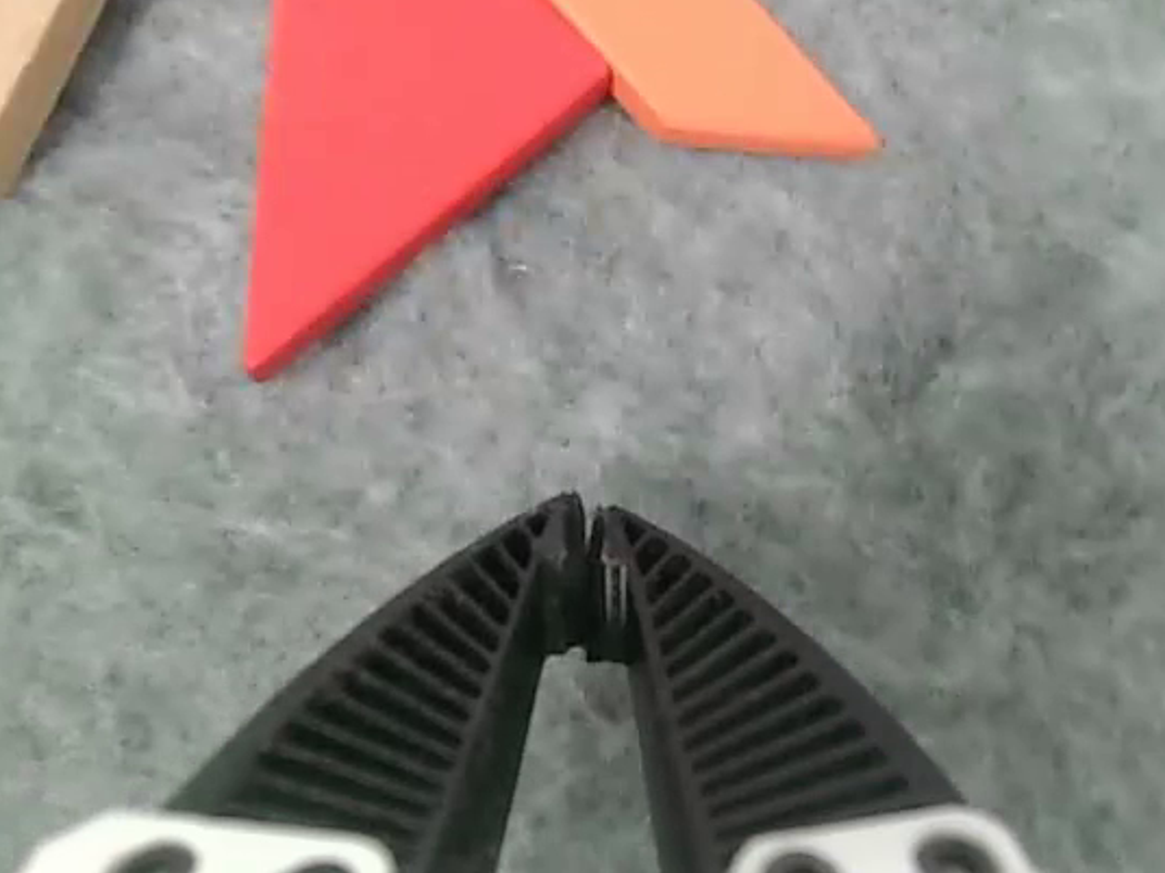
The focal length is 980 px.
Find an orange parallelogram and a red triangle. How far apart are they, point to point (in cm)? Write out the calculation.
Orange parallelogram: pixel (709, 70), depth ≈ 15.1 cm
Red triangle: pixel (424, 74), depth ≈ 14.2 cm
Difference across the image ≈ 4.2 cm
Depth difference = 15.1 − 14.2 = 0.9 cm
Straight-line distance = √(difference across the image² + depth difference²) = √(4.2² + 0.9²) = 4.3 cm
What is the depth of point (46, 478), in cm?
13.5
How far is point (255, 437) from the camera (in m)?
0.140
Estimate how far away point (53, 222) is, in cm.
14.0
